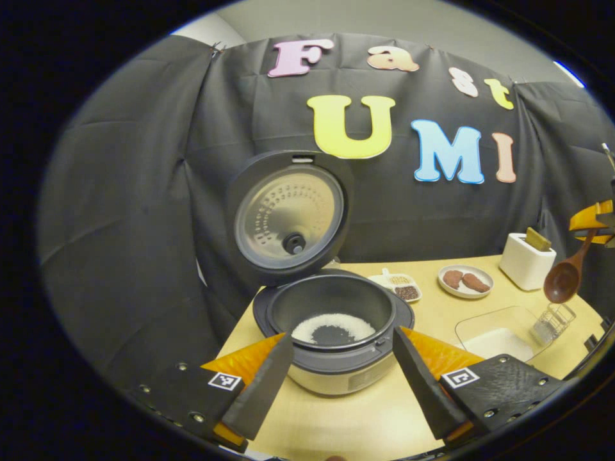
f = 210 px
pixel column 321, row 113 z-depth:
67.9 centimeters
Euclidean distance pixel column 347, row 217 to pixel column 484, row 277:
58.6 centimeters
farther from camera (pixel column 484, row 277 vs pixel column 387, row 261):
pixel column 387, row 261
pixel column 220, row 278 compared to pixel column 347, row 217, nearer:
pixel column 347, row 217
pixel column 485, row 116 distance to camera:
56.5 centimeters
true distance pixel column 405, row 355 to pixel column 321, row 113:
84.8 centimeters
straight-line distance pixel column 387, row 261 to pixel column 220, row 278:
76.9 centimeters
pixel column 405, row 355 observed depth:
9.3 centimeters
